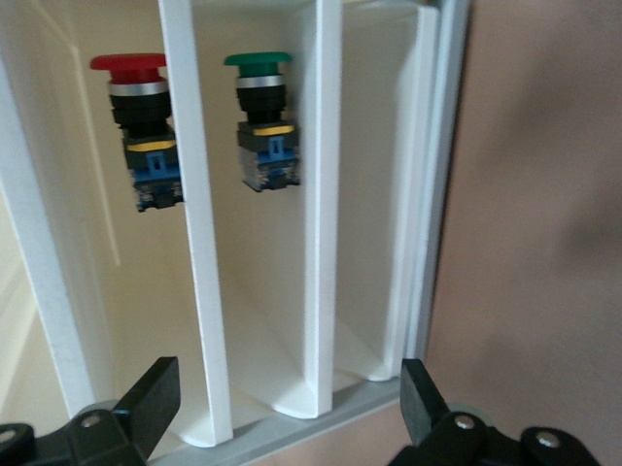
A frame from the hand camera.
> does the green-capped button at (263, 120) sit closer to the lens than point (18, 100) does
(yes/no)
No.
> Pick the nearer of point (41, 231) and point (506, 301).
point (41, 231)
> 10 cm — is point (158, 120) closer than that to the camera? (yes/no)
No.
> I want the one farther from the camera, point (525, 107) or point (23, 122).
point (525, 107)
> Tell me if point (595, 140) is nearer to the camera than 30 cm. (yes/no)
Yes.
